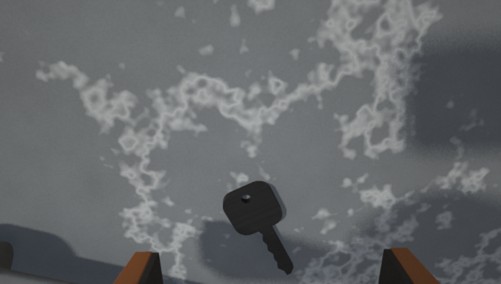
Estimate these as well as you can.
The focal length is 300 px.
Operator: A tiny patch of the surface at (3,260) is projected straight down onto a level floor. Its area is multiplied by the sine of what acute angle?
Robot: 0 degrees.
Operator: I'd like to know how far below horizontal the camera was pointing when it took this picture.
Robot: 67 degrees.
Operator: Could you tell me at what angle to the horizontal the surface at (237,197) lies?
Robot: 0 degrees.
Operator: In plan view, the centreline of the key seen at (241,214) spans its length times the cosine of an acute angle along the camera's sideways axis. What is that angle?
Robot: 65 degrees.
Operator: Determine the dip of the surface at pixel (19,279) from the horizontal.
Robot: 80 degrees.
